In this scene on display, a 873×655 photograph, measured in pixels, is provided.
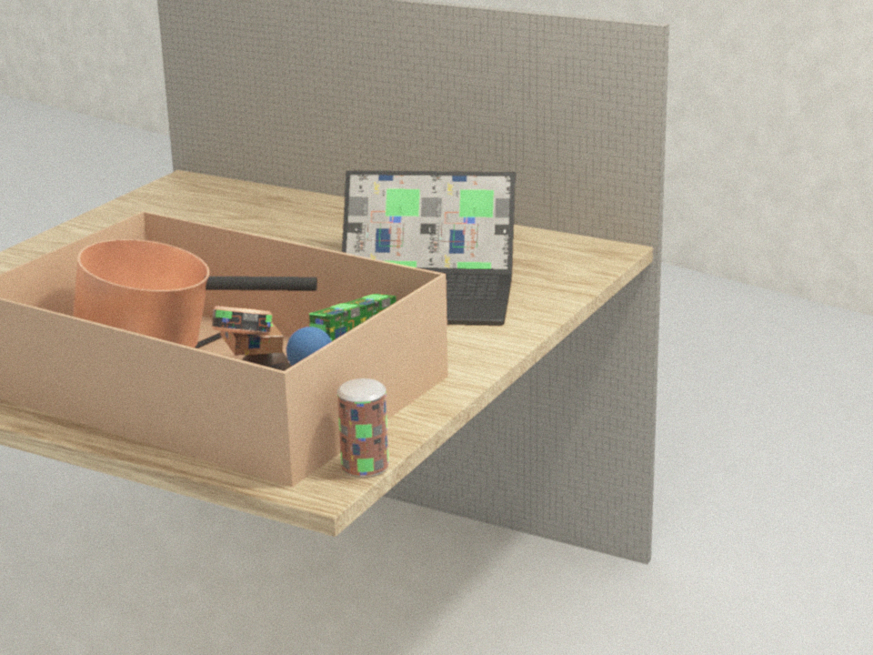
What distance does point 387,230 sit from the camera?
2877 mm

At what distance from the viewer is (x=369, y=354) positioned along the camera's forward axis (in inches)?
89.79

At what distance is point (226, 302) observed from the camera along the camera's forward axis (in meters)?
2.682

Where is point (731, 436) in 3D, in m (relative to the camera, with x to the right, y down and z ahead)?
(0.686, 0.253, 3.747)

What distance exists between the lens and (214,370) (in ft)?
7.155

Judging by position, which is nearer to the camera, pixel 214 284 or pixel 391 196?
pixel 214 284

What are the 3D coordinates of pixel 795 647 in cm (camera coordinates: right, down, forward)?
(66.2, 59.0, 297.5)

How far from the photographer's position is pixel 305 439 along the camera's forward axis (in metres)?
2.183

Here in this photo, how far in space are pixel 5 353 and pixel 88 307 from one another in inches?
5.52

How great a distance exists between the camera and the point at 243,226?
313.3 cm

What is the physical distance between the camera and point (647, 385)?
309.2cm

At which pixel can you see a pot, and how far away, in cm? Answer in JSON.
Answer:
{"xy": [156, 274], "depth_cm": 257.8}

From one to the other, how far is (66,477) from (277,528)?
1.824 feet

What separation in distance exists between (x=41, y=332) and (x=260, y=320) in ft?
1.063

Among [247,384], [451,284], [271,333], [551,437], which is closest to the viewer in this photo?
[247,384]

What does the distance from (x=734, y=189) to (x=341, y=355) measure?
2535 millimetres

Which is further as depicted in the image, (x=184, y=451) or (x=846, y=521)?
(x=846, y=521)

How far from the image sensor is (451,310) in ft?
8.844
